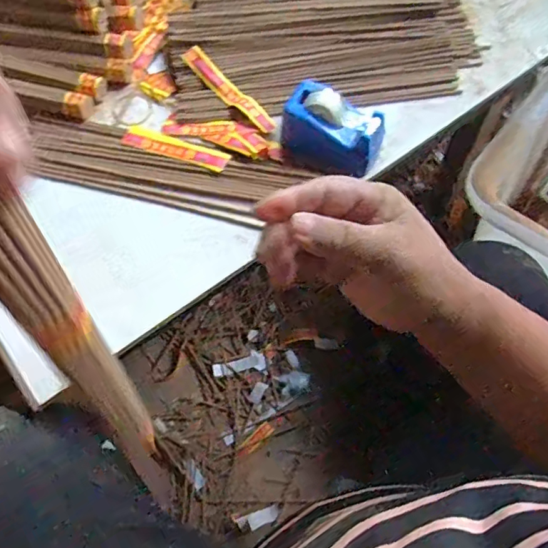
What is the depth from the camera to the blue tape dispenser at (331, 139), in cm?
50.0
